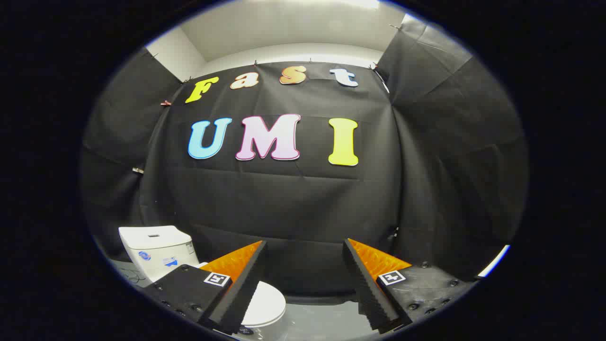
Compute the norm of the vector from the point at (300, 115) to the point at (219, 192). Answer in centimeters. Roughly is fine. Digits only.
57
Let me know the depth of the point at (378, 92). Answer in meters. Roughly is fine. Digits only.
0.69
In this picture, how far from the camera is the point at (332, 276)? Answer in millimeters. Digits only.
568
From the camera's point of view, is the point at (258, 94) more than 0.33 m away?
Yes.
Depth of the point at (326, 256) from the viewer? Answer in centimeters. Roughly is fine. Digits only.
59
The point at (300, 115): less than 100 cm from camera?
Yes.
